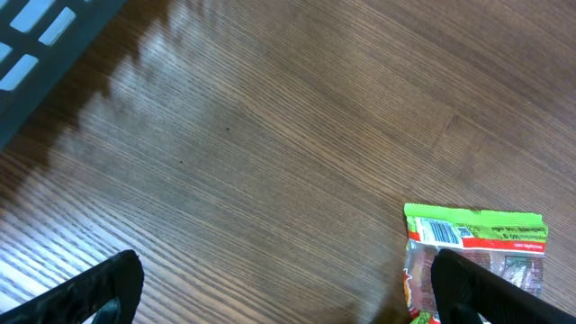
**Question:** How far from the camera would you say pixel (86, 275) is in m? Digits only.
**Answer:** 0.074

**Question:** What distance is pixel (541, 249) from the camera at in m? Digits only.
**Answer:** 0.265

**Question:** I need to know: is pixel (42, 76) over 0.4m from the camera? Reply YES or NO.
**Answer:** NO

